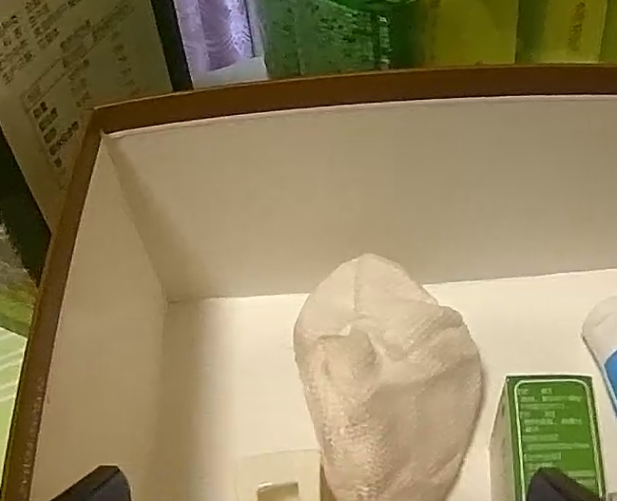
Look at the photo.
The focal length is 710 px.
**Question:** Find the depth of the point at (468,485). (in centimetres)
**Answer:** 25.7

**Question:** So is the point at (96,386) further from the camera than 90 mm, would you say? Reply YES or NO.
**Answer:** YES.

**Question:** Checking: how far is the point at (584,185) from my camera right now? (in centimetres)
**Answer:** 26.9

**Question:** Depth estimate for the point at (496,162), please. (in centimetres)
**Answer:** 26.0

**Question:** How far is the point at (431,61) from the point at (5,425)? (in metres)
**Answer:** 0.239

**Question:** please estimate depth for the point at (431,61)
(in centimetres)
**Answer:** 26.8

